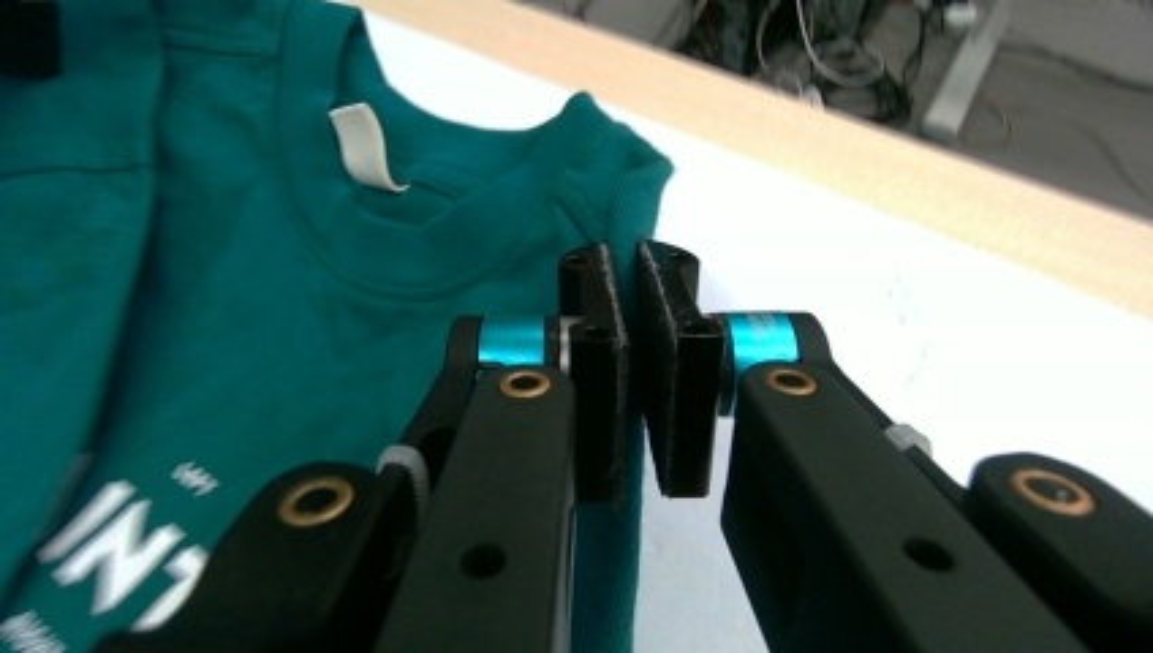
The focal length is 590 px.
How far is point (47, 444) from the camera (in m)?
0.173
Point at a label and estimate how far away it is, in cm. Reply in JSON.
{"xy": [365, 148], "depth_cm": 18.4}
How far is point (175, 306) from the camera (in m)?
0.195
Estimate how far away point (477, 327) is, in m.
0.094
